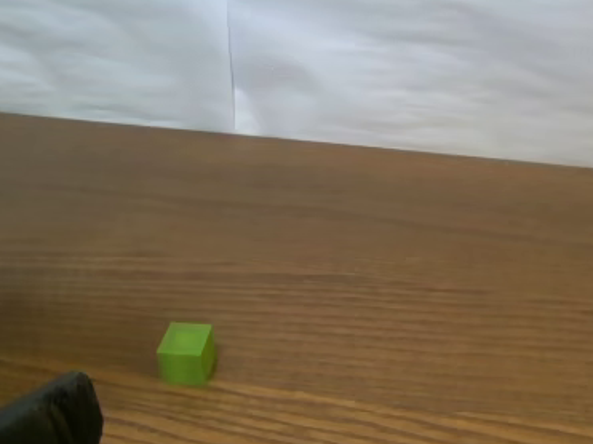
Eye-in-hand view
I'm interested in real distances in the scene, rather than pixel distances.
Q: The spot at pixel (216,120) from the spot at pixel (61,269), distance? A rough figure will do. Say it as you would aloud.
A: Thirty centimetres
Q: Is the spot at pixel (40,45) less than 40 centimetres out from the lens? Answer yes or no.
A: No
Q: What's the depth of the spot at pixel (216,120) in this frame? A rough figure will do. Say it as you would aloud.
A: Sixty-seven centimetres
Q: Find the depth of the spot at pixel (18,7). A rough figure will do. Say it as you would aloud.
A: Sixty-five centimetres
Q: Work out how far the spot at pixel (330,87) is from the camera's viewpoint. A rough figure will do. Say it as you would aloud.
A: Sixty-one centimetres
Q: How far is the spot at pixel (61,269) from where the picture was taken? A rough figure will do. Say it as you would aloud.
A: Forty-three centimetres
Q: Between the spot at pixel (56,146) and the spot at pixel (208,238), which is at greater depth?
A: The spot at pixel (56,146)
